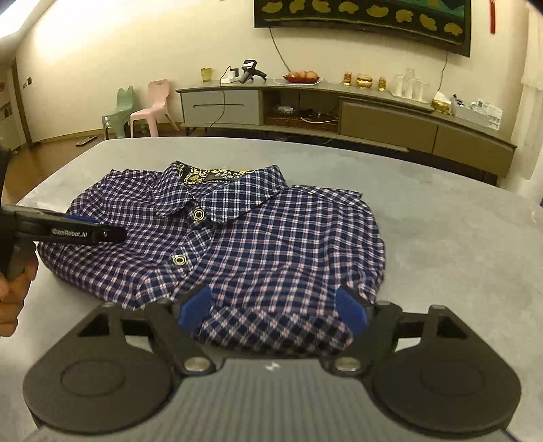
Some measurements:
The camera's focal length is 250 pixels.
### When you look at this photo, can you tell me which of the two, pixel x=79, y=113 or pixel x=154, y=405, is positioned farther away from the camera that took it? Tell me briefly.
Between pixel x=79, y=113 and pixel x=154, y=405, the object deeper in the scene is pixel x=79, y=113.

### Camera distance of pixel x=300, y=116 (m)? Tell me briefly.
Seen from the camera, pixel x=300, y=116 lies at a depth of 1.52 m.

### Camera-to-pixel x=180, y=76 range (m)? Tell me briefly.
From the lens, pixel x=180, y=76 is about 1.75 m away.

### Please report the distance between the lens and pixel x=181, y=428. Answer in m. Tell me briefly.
The camera sees pixel x=181, y=428 at a depth of 0.04 m.

